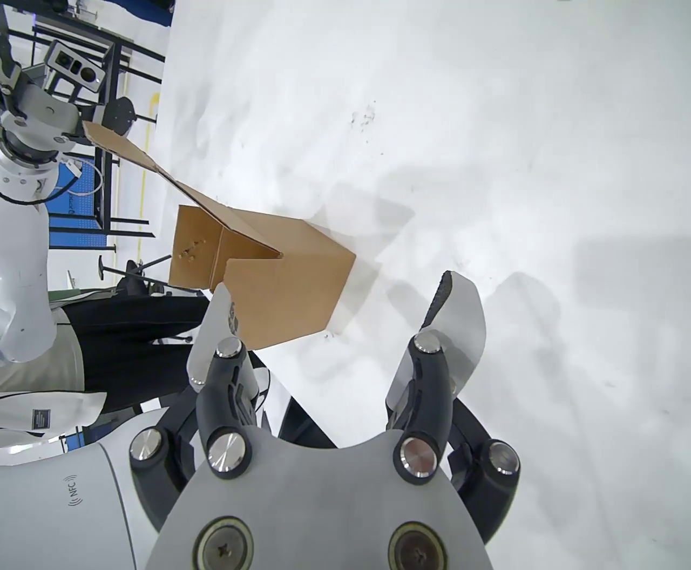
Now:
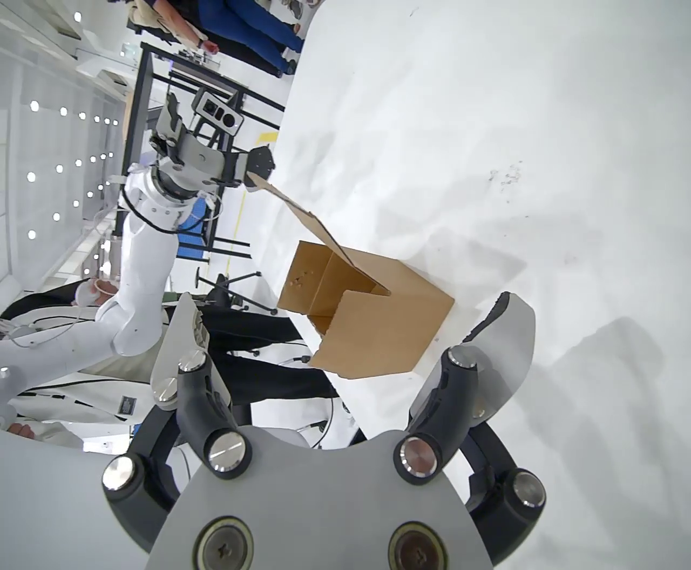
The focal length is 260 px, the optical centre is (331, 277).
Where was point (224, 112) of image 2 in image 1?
[82, 65]
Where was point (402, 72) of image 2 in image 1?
[273, 16]
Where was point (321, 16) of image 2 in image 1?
out of view
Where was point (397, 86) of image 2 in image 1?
[270, 31]
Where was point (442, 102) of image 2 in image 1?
[311, 47]
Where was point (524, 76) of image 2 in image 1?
[376, 18]
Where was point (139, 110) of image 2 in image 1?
out of view
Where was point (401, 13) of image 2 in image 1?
out of view
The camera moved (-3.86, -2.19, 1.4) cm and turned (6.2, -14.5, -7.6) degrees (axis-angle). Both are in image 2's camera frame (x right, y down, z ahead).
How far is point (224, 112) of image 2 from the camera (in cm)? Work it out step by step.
Same point in image 1: (82, 65)
Lens distortion: too large to triangulate
Depth by eye ≈ 36.1 cm
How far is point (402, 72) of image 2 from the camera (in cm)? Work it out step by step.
Same point in image 1: (273, 16)
Lens distortion: too large to triangulate
Depth by eye ≈ 29.8 cm
